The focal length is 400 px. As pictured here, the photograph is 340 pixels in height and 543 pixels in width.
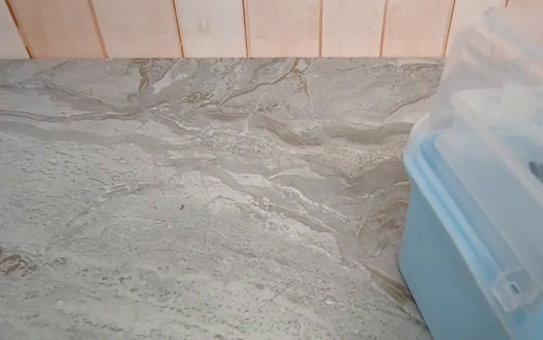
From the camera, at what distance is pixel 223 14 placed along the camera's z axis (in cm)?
44.5

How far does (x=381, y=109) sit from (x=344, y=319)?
20.5 cm

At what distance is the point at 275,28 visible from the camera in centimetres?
45.3

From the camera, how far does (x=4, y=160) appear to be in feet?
1.017

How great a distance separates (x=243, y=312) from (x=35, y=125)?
0.224 m

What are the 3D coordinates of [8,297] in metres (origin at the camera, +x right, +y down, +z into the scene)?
(-0.125, 0.060, 0.222)

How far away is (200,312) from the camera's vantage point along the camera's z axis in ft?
0.674

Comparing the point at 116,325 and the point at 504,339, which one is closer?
the point at 504,339

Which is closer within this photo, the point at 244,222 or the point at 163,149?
the point at 244,222

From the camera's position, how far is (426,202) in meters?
0.156

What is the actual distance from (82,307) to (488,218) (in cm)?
19.3

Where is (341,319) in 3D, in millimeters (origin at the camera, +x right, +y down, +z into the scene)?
(35, 70, 194)

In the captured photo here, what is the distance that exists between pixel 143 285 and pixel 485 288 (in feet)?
0.557

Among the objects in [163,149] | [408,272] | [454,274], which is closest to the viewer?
[454,274]

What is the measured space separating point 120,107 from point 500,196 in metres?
0.304

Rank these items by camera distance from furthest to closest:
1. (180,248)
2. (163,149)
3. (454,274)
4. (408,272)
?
1. (163,149)
2. (180,248)
3. (408,272)
4. (454,274)

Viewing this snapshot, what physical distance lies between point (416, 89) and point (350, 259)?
0.211 meters

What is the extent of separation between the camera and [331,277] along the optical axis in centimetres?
21.4

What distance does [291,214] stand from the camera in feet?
0.833

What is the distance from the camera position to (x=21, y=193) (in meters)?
0.282

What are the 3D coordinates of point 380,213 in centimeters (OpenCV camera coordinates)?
(7.0, 2.6, 25.1)

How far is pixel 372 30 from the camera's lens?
1.494 feet

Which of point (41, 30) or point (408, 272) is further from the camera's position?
point (41, 30)
